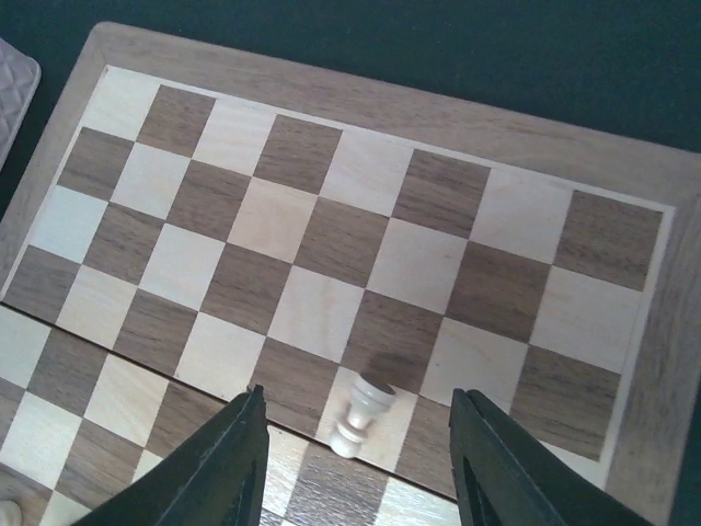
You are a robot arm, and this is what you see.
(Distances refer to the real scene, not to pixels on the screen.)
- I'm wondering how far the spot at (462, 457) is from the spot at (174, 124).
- 7.0 inches.
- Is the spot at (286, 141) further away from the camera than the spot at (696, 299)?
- Yes.
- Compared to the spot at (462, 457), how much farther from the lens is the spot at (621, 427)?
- 2.1 inches.
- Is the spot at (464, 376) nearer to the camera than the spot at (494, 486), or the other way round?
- The spot at (494, 486).
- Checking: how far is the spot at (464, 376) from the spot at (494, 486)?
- 3.3 inches.
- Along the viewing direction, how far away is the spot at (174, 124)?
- 7.5 inches.
